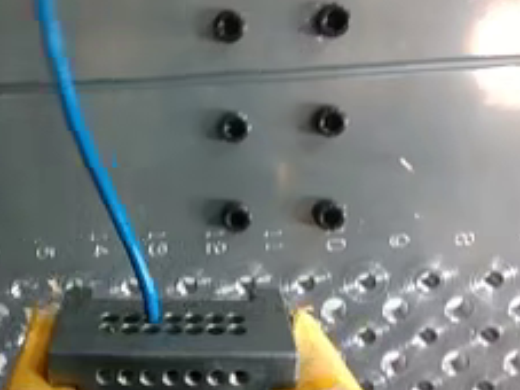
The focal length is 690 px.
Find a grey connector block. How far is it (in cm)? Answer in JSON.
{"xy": [207, 359], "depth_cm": 11.9}
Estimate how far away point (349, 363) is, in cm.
24.2
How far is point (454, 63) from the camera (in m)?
0.209
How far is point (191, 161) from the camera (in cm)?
22.6
